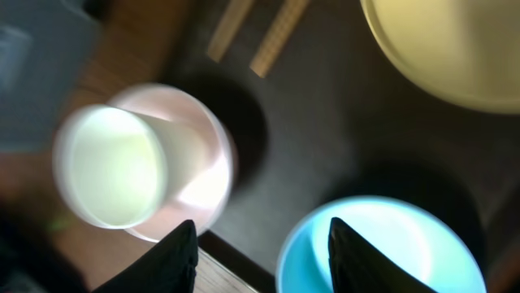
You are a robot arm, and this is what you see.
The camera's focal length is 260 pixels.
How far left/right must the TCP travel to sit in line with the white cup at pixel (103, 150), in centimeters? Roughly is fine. Approximately 10 cm to the left.
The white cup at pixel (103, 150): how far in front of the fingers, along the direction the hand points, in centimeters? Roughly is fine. Approx. 8 cm.
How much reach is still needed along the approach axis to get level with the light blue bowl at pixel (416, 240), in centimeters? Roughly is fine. About 7 cm along the axis.
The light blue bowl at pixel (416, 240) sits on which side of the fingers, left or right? right
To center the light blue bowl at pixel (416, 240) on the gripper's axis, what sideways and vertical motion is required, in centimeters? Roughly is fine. The gripper should go 11 cm to the right and 7 cm down.
